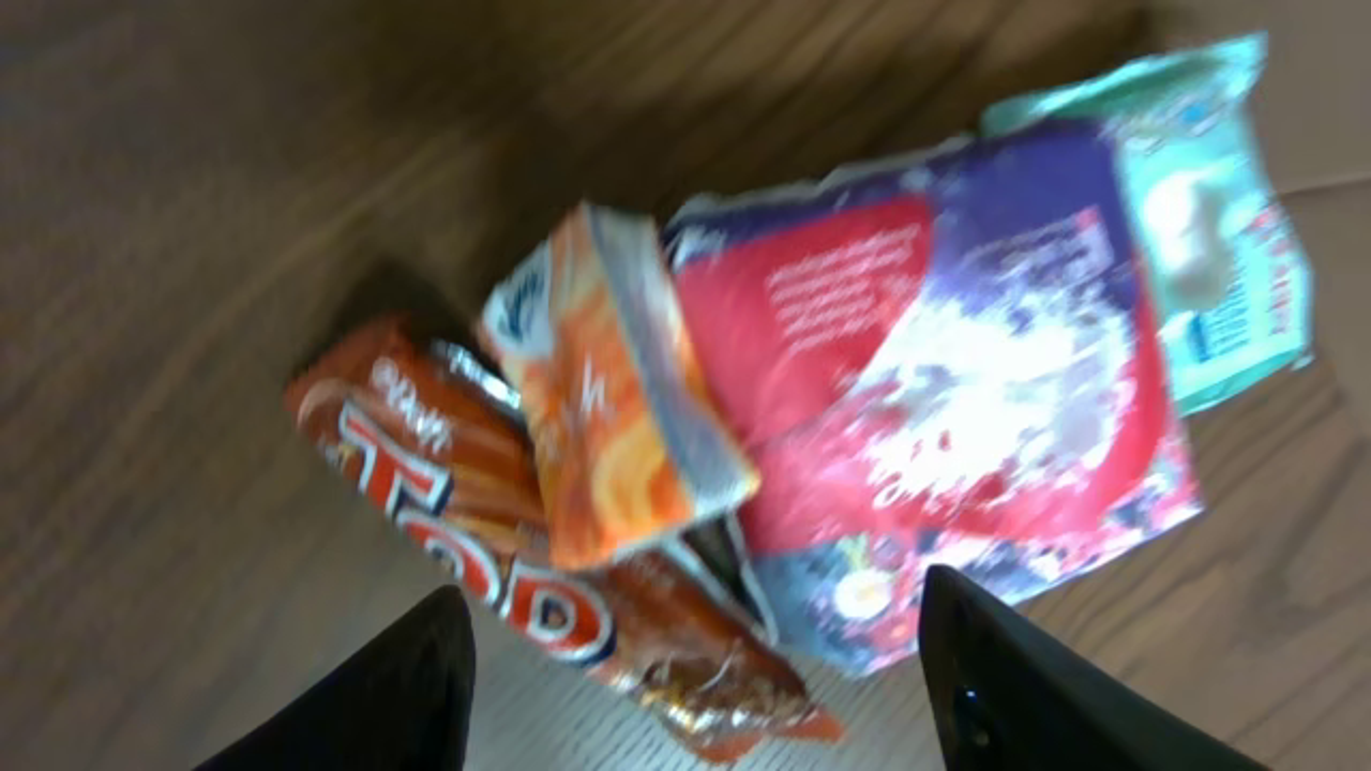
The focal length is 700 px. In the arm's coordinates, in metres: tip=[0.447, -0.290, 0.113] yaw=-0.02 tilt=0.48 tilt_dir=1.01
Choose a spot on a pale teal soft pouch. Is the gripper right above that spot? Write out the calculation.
Pale teal soft pouch: at (1211, 225)
Spot straight below the gripper: (609, 537)
Error right in the image ≈ 0.189 m
Error up in the image ≈ 0.082 m
Image right, in the arm's axes = (cos(yaw), sin(yaw)) = (cos(-0.02), sin(-0.02)) = (1.000, -0.020)
Image up, in the arm's axes = (-sin(yaw), cos(yaw)) = (0.020, 1.000)
Move = error right * image right + error up * image up = 0.189 * (1.000, -0.020) + 0.082 * (0.020, 1.000) = (0.191, 0.078) m
Goal = tip + move = (0.447, -0.290) + (0.191, 0.078) = (0.638, -0.212) m
Length of the move = sqrt(0.191^2 + 0.078^2) = 0.206 m
Lined up (within 0.02 m)? 0.206 >= 0.02, so no
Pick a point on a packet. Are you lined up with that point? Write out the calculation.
Packet: at (645, 470)
Spot straight below the gripper: (609, 537)
Error right in the image ≈ 0.008 m
Error up in the image ≈ 0.014 m
Image right, in the arm's axes = (cos(yaw), sin(yaw)) = (cos(-0.02), sin(-0.02)) = (1.000, -0.020)
Image up, in the arm's axes = (-sin(yaw), cos(yaw)) = (0.020, 1.000)
Move = error right * image right + error up * image up = 0.008 * (1.000, -0.020) + 0.014 * (0.020, 1.000) = (0.008, 0.014) m
Goal = tip + move = (0.447, -0.290) + (0.008, 0.014) = (0.455, -0.276) m
Length of the move = sqrt(0.008^2 + 0.014^2) = 0.016 m
Lined up (within 0.02 m)? 0.016 < 0.02, so yes
